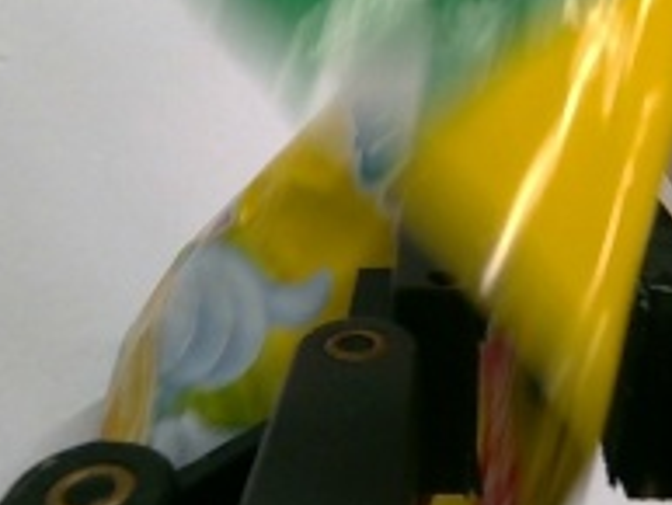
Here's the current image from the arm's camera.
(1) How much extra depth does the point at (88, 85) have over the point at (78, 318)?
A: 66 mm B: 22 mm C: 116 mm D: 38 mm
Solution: D
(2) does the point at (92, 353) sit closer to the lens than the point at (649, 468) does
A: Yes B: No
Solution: B
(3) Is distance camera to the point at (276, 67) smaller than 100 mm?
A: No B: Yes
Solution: A
